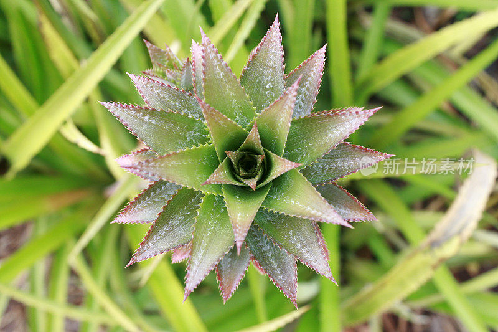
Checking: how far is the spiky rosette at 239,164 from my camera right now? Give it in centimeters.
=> Looks like 26.7 centimeters.
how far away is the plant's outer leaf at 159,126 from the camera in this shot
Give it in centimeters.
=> I'd estimate 25.7 centimeters.
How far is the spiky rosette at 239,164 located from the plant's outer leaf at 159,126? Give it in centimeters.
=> Best guess: 4.9 centimeters.
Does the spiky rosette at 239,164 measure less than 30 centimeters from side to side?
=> Yes
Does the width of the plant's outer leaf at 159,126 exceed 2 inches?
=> No
